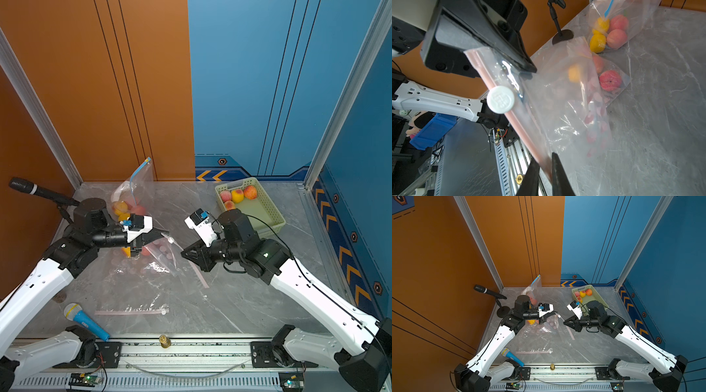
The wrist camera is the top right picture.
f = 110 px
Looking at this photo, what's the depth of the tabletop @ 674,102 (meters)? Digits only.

0.30

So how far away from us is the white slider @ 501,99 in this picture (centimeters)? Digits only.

6

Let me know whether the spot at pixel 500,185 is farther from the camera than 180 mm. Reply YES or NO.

YES

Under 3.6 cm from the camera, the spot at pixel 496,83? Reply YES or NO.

NO

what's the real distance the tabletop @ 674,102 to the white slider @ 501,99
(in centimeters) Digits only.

42

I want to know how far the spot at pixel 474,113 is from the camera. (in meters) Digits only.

0.36

